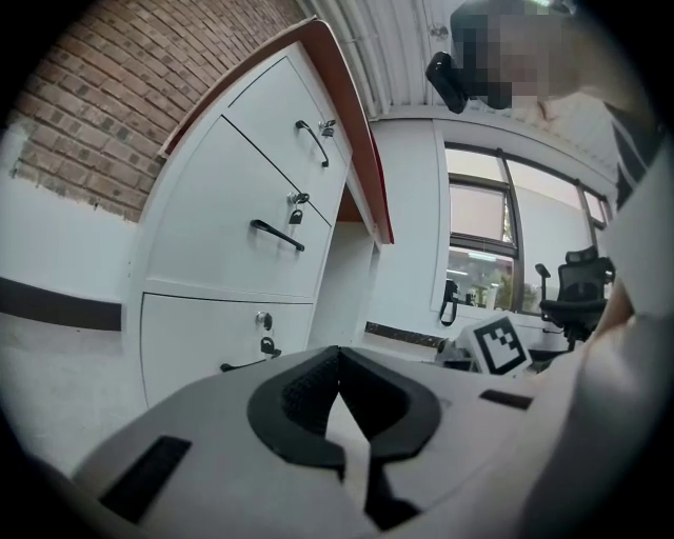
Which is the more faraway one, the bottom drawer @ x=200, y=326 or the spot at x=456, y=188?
spot at x=456, y=188
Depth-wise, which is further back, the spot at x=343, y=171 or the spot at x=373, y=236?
spot at x=373, y=236
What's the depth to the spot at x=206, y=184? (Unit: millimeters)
120
